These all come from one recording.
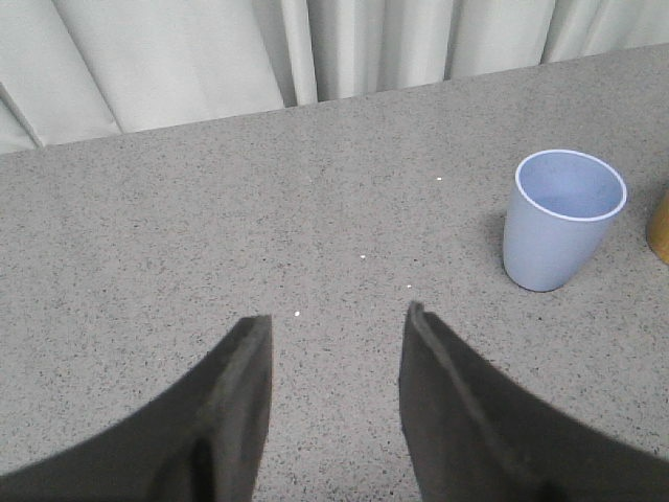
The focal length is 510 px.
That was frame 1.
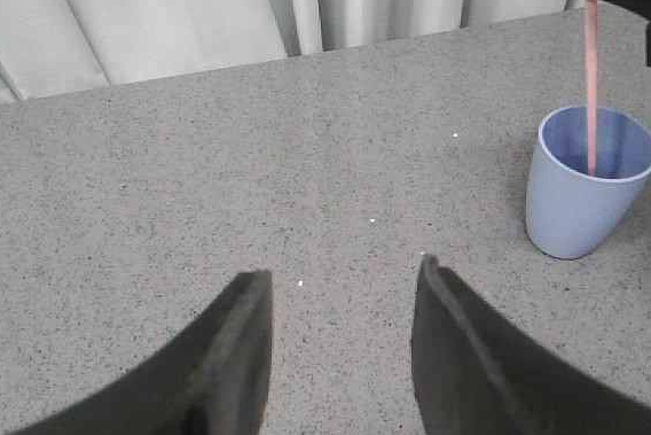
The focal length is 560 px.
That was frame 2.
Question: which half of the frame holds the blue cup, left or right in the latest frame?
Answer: right

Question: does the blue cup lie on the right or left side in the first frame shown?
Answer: right

